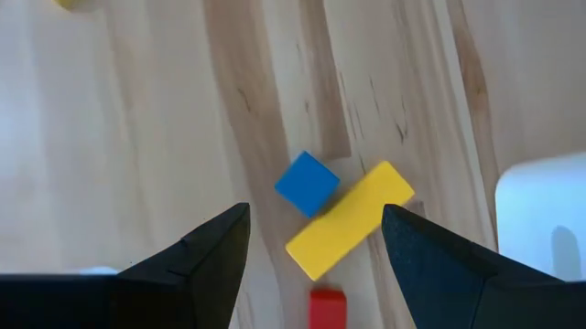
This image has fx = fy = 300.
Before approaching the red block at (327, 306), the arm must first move 0 inches right and 4 inches down.
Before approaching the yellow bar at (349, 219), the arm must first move 1 inch right and 2 inches down.
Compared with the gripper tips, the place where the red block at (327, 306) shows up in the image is lower.
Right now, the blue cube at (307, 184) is 3 inches from the gripper tips.
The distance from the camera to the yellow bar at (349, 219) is 8 inches.
